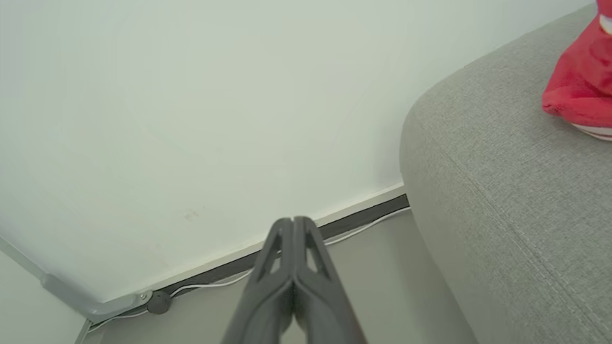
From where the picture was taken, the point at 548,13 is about 56.2 centimeters away.
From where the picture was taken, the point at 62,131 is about 60.7 centimeters away.
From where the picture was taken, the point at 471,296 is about 32.3 centimeters away.
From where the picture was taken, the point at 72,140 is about 61.6 centimeters away.
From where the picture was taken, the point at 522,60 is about 37.4 centimeters away.
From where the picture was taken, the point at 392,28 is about 56.2 centimeters away.
